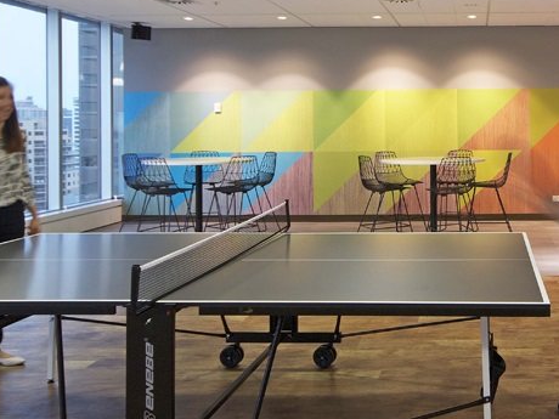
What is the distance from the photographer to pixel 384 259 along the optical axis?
307 centimetres

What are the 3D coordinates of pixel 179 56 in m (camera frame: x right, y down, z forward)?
(-1.46, -2.24, 10.76)

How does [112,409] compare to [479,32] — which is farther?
[479,32]

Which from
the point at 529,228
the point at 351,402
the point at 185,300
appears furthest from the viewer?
the point at 529,228

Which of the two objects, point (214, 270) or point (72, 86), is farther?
point (72, 86)

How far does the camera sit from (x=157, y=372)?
7.61 ft

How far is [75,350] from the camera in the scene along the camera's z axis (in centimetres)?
449

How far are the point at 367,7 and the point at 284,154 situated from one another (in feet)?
9.12

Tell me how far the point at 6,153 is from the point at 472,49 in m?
7.90

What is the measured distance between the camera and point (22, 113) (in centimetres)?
893

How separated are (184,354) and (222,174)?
587cm

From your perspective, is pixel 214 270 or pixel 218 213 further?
pixel 218 213

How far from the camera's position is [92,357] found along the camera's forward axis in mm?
4330

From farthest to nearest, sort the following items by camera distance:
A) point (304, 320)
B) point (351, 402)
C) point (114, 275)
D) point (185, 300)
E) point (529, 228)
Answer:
point (529, 228) > point (304, 320) > point (351, 402) > point (114, 275) > point (185, 300)

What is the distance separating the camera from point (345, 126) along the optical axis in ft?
34.5

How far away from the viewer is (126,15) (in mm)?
9630

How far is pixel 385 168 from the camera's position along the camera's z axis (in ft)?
32.0

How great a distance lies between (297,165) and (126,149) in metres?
2.57

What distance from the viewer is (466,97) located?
10.3m

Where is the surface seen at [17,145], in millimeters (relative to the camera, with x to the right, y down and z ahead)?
(-1308, -326, 3758)

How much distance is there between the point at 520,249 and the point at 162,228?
23.0 ft

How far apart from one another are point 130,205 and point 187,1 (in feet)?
12.2

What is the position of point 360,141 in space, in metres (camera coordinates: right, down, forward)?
(1.16, -0.98, 10.51)
